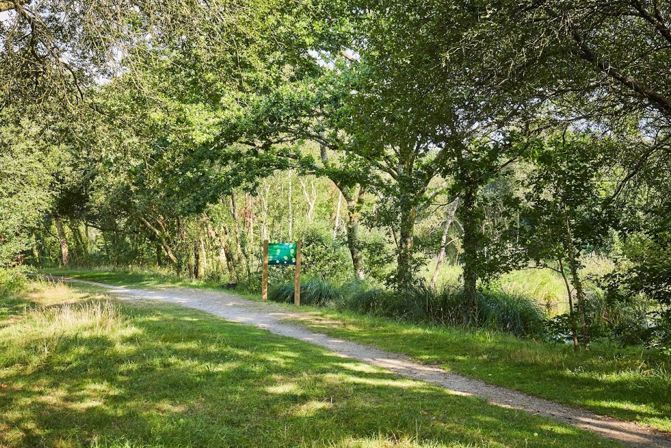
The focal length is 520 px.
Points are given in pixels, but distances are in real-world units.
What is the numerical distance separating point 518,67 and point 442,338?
4575 millimetres

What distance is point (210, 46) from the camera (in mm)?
7266

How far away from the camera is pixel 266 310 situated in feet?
42.5

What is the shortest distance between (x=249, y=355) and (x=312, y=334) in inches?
99.9

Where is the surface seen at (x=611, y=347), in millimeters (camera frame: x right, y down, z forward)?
(4350, 1944, 7937)

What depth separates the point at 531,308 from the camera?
1106 centimetres

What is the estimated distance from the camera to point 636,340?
654 centimetres

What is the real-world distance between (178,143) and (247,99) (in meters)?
3.14

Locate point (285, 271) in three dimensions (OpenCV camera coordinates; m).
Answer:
(-1.67, 1.61, 17.68)

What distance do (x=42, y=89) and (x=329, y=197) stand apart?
1073 inches

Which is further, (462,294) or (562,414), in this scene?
(462,294)

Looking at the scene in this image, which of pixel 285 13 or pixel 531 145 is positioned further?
pixel 285 13

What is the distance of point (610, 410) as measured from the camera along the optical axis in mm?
5275

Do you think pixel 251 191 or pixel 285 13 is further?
pixel 251 191

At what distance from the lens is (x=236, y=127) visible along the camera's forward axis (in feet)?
48.9

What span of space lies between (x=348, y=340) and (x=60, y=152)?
1714cm

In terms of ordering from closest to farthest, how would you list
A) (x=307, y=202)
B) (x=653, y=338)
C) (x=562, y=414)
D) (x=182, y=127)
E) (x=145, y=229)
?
(x=562, y=414) → (x=653, y=338) → (x=182, y=127) → (x=145, y=229) → (x=307, y=202)

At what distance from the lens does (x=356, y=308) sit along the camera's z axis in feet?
42.1

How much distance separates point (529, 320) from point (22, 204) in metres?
13.6

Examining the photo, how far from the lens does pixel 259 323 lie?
10890 mm

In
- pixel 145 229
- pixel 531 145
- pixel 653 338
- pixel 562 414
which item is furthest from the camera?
pixel 145 229

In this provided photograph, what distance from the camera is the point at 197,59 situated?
7.77m

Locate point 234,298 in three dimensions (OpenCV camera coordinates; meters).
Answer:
(-3.01, 2.22, 15.72)
